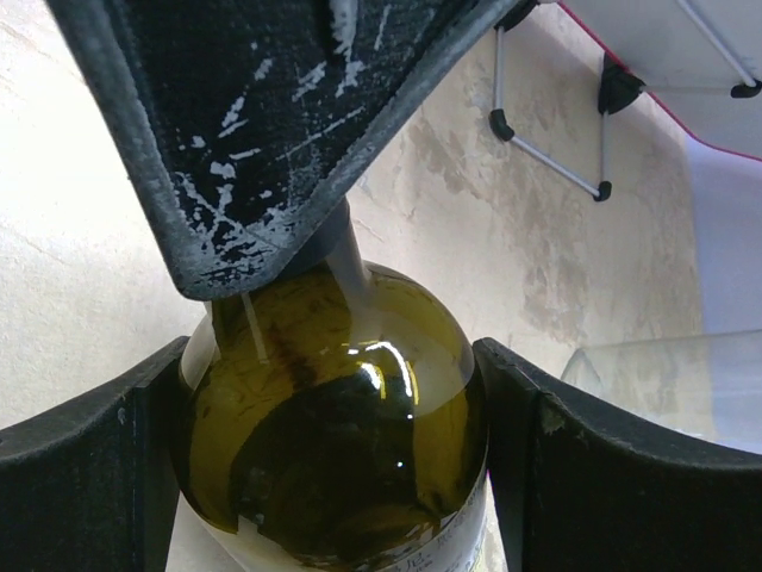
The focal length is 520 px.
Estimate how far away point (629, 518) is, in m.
0.066
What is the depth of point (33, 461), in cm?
6.5
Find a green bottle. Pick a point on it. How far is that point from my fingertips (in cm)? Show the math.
Where the fingertips would meet: pixel (336, 347), depth: about 15.0 cm
Green bottle: pixel (330, 431), depth: about 9.9 cm
Forward = object depth - fingertip depth = 9.9 - 15.0 = -5.1 cm
Right of the fingertips: about -0.1 cm
Down from the fingertips: about 1.1 cm
Total distance = sqrt(forward^2 + right^2 + down^2) = sqrt((-5.1)^2 + (-0.1)^2 + 1.1^2) = 5.2 cm
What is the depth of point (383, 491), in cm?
10.0
